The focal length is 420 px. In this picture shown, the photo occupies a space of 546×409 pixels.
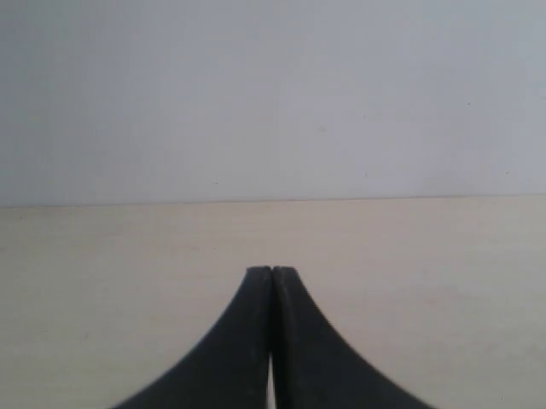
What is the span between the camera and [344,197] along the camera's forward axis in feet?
2.362

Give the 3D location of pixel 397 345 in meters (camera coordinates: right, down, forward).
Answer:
(0.121, 0.155, 0.409)

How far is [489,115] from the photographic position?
67.9 centimetres

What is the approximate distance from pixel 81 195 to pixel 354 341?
1.621ft

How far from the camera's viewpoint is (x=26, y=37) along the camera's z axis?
1.888 feet

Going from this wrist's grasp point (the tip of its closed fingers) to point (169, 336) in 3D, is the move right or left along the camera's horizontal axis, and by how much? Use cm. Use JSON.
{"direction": "left", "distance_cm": 10.3}

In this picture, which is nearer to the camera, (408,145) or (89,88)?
(89,88)

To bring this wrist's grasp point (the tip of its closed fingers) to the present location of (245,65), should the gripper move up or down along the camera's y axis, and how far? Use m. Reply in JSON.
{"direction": "up", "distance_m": 0.207}

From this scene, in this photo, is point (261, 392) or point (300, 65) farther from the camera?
point (300, 65)

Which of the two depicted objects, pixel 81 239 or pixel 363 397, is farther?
pixel 81 239

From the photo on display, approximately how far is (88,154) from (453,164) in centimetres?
59.3

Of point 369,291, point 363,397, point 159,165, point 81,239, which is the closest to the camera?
point 363,397

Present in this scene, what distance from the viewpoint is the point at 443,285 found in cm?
49.7

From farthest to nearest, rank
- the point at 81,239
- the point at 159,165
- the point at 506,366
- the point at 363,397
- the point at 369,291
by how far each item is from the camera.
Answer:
the point at 159,165
the point at 81,239
the point at 369,291
the point at 506,366
the point at 363,397

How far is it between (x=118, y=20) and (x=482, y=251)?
58.2 cm

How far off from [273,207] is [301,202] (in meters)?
0.051

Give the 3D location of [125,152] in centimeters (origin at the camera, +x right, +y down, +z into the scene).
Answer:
(-22.7, -5.2, 65.7)

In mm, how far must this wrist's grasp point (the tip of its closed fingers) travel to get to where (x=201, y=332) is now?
333

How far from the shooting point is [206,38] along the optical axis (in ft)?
1.937

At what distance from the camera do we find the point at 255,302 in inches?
3.68

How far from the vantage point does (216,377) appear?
0.066 m

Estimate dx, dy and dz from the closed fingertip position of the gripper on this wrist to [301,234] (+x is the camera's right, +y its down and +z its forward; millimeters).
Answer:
(42, 39, 487)

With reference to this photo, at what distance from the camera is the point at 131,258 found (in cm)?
54.7

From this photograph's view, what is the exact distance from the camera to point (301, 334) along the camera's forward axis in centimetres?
8.1

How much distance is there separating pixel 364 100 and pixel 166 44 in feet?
0.994

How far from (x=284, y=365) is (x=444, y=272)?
499 millimetres

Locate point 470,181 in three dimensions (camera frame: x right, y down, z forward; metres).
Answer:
(0.342, -0.008, 0.728)
